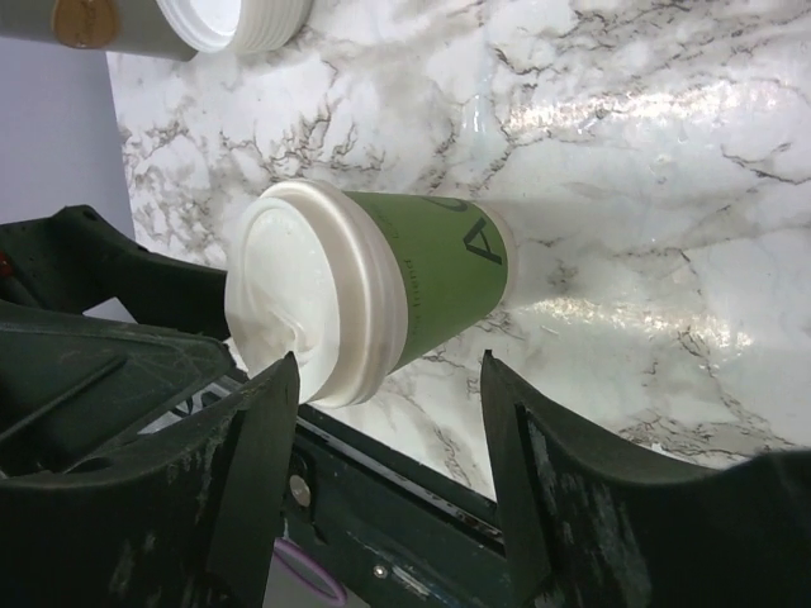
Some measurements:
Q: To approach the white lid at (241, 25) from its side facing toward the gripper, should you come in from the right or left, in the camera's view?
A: Right
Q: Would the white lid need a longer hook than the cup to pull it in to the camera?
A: Yes
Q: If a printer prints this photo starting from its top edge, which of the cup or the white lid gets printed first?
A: The white lid
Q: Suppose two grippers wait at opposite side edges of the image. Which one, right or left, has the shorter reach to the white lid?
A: Left
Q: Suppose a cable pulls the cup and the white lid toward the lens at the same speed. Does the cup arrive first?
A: Yes
